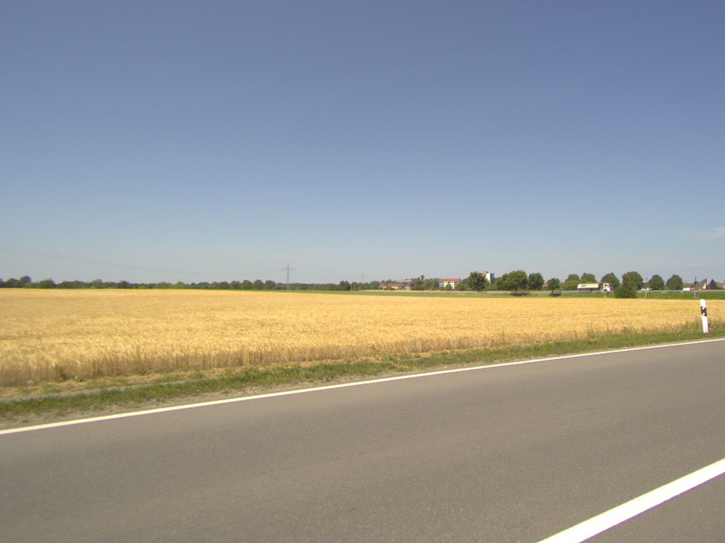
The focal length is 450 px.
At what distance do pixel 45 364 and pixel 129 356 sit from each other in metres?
1.71

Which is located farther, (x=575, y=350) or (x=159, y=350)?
(x=159, y=350)

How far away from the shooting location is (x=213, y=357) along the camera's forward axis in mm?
13208

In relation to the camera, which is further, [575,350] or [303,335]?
[303,335]

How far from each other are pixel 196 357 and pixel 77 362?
2.74m

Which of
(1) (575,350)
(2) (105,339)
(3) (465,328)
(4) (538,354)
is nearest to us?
(4) (538,354)

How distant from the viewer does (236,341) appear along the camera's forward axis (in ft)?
44.9

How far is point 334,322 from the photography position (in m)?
20.7

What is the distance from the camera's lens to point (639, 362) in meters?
7.44

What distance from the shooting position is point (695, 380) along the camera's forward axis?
19.9 ft

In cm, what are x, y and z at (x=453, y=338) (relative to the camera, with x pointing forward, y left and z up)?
(1727, -355, -252)

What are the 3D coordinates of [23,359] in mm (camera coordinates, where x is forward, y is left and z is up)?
(11025, 7803, -1948)

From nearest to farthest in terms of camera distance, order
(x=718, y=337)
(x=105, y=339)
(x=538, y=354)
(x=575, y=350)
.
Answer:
1. (x=538, y=354)
2. (x=575, y=350)
3. (x=718, y=337)
4. (x=105, y=339)

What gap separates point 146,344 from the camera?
12.5 metres

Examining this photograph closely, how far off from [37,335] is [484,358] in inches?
567

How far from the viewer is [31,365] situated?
10.9 metres

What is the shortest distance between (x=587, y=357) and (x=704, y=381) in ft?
6.83

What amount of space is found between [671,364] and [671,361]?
0.44m

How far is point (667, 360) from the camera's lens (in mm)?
7630

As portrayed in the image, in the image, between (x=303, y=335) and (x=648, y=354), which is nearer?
(x=648, y=354)

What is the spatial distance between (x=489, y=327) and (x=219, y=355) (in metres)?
10.6

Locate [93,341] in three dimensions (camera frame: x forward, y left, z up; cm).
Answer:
(1261, 715, -181)

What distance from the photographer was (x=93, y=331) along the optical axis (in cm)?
1586
